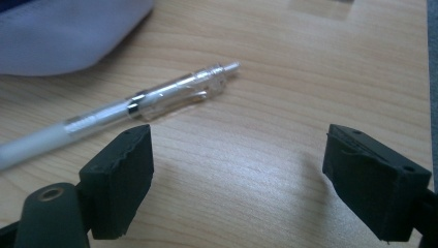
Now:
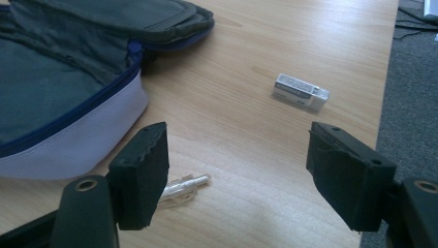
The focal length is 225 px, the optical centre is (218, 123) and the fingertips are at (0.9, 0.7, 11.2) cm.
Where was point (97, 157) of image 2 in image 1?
[98, 49]
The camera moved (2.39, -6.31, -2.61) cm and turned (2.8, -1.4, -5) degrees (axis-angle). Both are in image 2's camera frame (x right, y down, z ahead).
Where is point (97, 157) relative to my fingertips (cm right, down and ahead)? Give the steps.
In image 1: (98, 49)
Lens distortion: small
Without the rotation = (98, 49) rotated by (-2.8, 1.4, 5) degrees = (113, 52)
Disparity in y = 52 − 157 = -105 px
Pixels from centre = 52 − 123 = -71 px
Depth = (focal length × move down − pixels from centre × move ahead) ÷ disparity = (225 × (-6.31) − (-71) × (-2.61)) ÷ (-105) = (-1419.75 − 185.31) ÷ (-105) = -1605.06 ÷ (-105) = 15.3 cm
Right of the camera = (x − centre x) × depth ÷ focal length = (97 − 218) × 15.3 ÷ 225 = -8.2 cm
Down from the camera = (y − centre y) × depth ÷ focal length = (157 − 123) × 15.3 ÷ 225 = 2.3 cm
From the fingertips = (right, down, depth) − fingertips = (-8.2, 2.3, 15.3) − (0.9, 0.7, 11.2) = (-9.1, 1.6, 4.1) cm
Would the fingertips close on that exact spot? no
